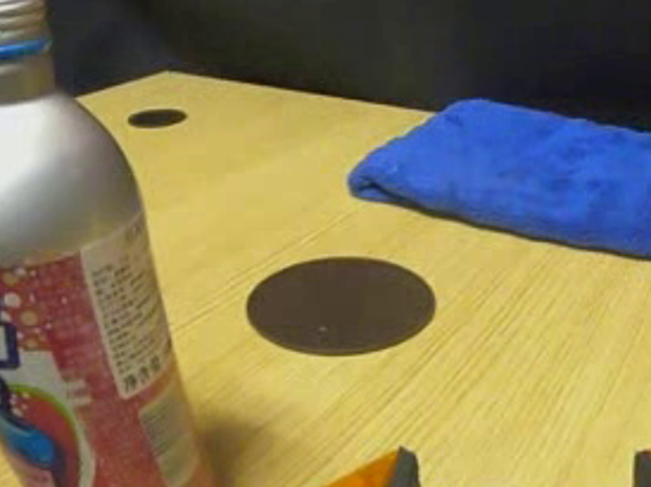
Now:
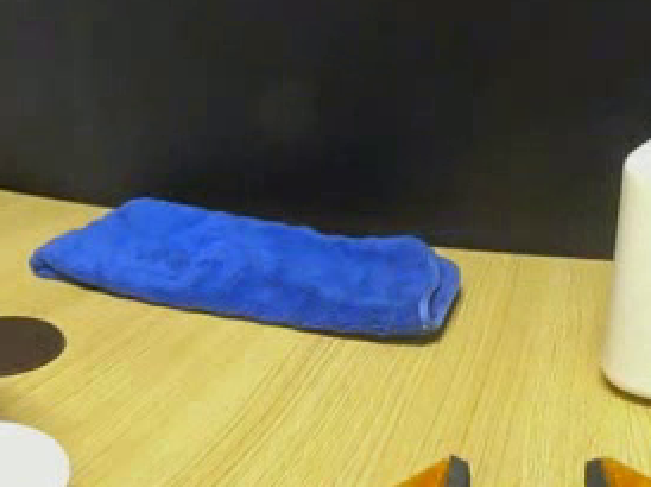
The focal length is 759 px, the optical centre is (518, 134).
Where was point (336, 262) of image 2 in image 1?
out of view
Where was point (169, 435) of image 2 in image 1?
[647, 436]
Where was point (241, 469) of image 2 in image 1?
out of view
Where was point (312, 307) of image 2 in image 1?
out of view
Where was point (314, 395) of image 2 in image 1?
out of view
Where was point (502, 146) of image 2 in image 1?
out of view
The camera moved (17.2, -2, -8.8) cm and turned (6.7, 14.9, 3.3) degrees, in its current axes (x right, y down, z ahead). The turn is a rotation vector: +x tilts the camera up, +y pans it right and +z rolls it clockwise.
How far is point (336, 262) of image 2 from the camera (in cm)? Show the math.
Match in image 1: out of view, so can't triangulate
Depth: about 56.3 cm
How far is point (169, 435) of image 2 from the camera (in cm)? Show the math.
Match in image 1: (647, 436)
Lens distortion: too large to triangulate
Depth: about 33.9 cm
